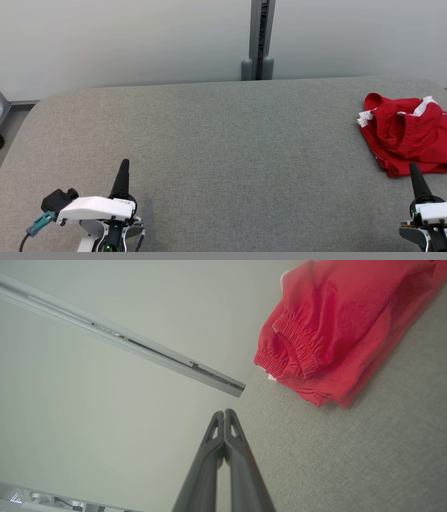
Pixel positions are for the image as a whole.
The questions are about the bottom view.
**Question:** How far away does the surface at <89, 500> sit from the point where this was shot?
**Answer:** 32.1 inches

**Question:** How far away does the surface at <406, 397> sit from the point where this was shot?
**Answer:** 5.2 inches

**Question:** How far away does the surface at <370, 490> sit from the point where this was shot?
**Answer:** 5.3 inches

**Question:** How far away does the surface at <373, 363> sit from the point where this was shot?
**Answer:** 6.2 inches

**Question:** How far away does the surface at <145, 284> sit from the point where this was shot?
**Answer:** 18.0 inches

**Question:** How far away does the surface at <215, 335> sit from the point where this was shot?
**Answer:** 21.4 inches

